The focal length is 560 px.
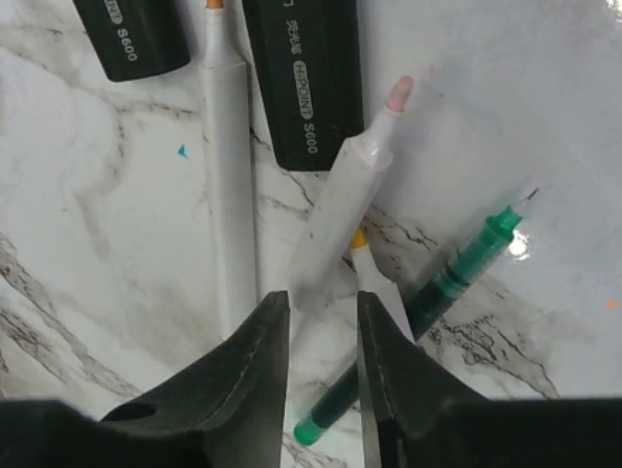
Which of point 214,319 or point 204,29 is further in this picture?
point 214,319

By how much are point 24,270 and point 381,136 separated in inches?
5.67

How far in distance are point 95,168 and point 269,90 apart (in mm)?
71

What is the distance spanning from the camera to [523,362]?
6.64 inches

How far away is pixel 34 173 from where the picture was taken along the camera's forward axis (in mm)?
182

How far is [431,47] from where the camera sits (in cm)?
13.2

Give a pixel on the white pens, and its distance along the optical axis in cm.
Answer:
(228, 170), 15.1 cm

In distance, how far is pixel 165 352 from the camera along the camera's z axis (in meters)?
0.208

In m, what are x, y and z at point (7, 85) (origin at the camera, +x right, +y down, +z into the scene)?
(-0.090, -0.044, 0.169)

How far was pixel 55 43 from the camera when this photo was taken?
0.158 m

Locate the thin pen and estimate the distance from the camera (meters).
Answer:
[456, 273], 0.153 meters

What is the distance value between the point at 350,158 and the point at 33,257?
0.424ft

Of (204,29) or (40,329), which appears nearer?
(204,29)

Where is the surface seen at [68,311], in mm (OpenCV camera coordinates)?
(-89, 28, 210)

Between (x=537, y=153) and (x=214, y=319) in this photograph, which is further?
(x=214, y=319)

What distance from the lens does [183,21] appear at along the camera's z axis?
14.4cm

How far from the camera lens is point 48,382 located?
0.235 m

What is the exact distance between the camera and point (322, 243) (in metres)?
0.153

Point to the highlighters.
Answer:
(298,17)

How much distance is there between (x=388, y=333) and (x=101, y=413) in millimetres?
172
